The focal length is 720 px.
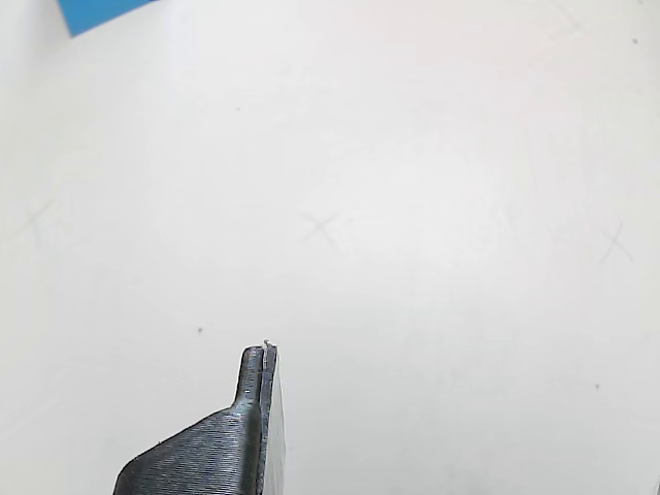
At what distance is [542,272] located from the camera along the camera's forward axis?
23.5cm

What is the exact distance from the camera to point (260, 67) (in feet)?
0.86

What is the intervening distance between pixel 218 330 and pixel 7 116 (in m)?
0.13

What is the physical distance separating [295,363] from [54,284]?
0.290 ft

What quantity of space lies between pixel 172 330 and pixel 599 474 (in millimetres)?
147

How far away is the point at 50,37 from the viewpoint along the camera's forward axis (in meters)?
0.27

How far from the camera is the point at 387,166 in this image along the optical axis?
248mm

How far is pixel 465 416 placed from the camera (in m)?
0.21

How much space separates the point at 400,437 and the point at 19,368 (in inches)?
5.08

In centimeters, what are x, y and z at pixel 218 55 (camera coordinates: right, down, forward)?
(-5.1, -7.6, 26.5)

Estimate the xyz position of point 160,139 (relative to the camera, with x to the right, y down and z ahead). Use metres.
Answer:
(-0.069, -0.040, 0.249)

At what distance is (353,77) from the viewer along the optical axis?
26.2 cm

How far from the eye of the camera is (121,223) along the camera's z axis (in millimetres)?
236

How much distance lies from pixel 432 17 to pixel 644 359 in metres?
0.16

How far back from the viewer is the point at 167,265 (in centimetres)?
23.0

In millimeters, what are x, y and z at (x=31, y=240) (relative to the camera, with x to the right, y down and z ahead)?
(-114, -3, 231)

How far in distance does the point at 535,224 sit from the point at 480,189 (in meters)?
0.02

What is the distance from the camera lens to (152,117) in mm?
253
